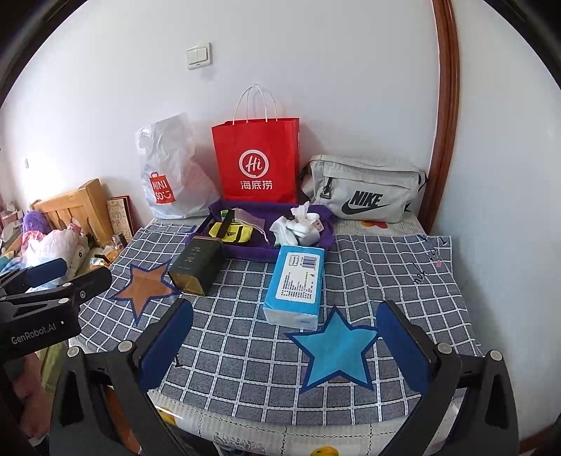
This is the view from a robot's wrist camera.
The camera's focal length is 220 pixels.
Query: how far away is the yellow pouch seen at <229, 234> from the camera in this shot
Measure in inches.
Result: ~20.7 in
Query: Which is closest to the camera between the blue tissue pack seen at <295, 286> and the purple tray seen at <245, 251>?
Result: the blue tissue pack
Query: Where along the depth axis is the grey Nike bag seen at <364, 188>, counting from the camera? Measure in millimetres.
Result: ~562 mm
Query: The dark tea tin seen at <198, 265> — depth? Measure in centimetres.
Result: ~39.8 cm
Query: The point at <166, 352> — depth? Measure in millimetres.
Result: ~74 mm
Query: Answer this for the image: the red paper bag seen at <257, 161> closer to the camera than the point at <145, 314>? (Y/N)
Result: N
